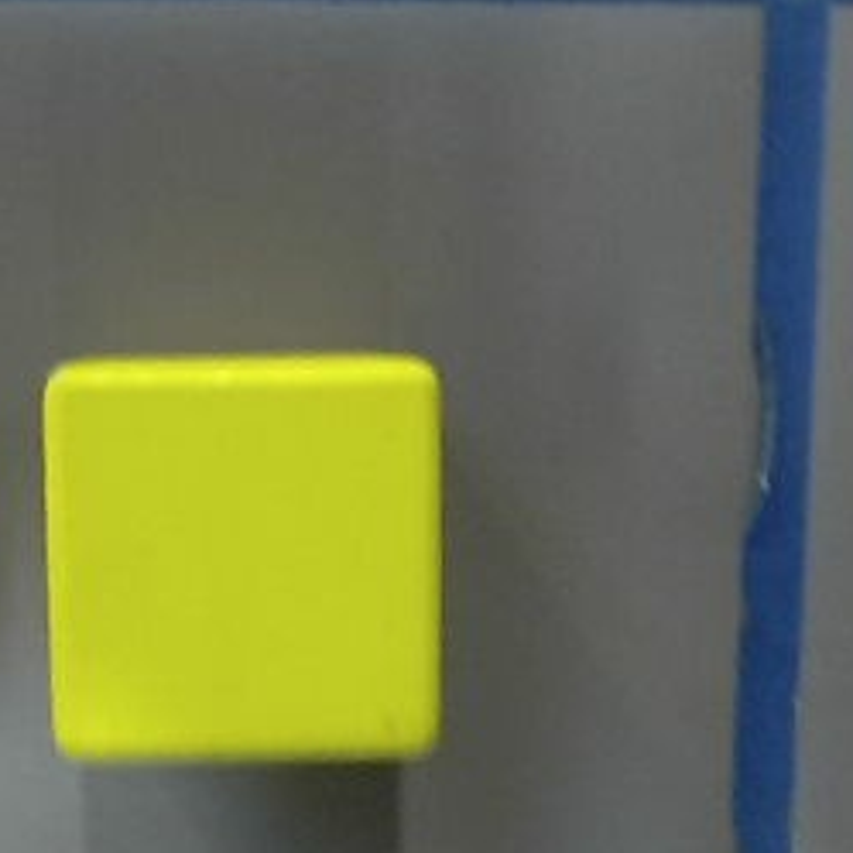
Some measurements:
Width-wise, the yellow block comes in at 0.049 m.
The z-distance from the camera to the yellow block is 0.197 m.
